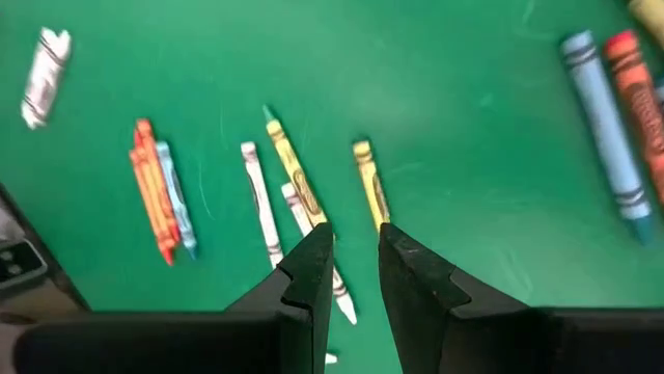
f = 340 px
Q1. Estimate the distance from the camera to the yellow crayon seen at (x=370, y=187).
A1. Approximately 0.181 m

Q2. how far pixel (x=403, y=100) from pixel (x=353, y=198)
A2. Approximately 0.060 m

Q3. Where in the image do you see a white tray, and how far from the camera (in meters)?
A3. There isn't a white tray in this view.

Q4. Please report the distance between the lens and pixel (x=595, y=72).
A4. Approximately 0.132 m

